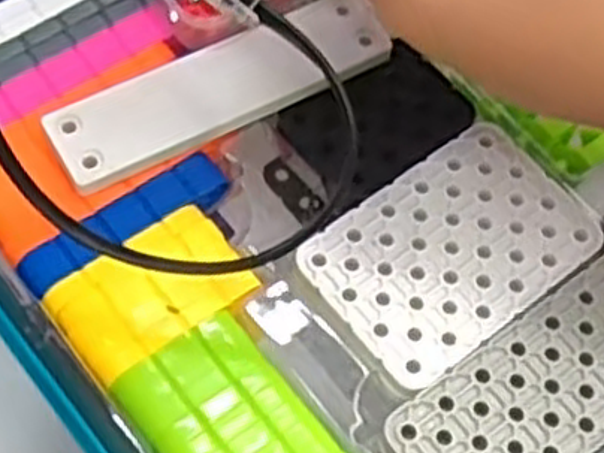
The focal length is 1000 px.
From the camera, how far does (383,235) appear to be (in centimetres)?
27.6

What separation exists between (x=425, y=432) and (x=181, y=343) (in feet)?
0.216

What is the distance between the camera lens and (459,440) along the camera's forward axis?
251 mm

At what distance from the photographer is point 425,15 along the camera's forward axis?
22.8 centimetres

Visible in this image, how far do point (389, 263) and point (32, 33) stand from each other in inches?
4.85

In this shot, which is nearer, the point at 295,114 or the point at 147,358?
the point at 147,358

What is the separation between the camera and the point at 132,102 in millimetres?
278

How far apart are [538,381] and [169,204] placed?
10.9 centimetres

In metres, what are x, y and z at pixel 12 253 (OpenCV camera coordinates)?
(-0.077, 0.007, 0.263)

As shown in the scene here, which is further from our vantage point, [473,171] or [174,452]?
[473,171]

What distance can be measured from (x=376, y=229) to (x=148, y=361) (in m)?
0.072

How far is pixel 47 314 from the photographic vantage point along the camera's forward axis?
256 mm

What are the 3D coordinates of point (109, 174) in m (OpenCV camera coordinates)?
(-0.052, -0.014, 0.268)

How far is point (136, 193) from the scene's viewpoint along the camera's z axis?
0.898ft

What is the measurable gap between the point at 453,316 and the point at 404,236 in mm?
26

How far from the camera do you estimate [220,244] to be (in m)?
0.272

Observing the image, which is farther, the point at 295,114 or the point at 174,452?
the point at 295,114

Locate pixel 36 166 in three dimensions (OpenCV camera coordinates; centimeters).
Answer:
(-7.2, -1.6, 27.2)

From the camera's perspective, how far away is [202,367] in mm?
254

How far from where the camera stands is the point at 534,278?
275 mm
